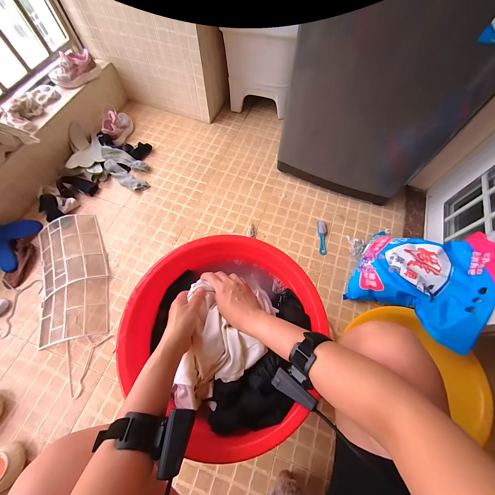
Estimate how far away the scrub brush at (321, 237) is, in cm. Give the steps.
Edges: (321, 220), (321, 255)
True size parallel to the image plane ≈ 15.0 cm
Size in pixels = 255 - 220 = 35 px
Focal length ≈ 230 px
Depth = focal length · true size / size in pixels = 230 · 15.0 / 35 = 98.6 cm
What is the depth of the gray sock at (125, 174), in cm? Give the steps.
Edges: (103, 163), (145, 190)
True size parallel to the image plane ≈ 23.4 cm
Size in pixels = √((145 - 103)² + (190 - 163)²) = 50 px
Depth = focal length · true size / size in pixels = 230 · 23.4 / 50 = 107.6 cm
